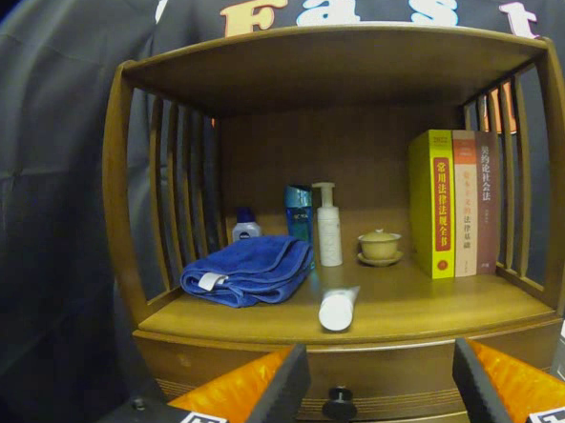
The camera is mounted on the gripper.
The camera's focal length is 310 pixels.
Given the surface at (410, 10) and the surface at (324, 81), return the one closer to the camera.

the surface at (324, 81)

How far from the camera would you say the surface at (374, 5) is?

86.2 centimeters

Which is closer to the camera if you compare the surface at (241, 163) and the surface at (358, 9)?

the surface at (241, 163)

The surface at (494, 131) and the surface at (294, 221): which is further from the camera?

the surface at (294, 221)

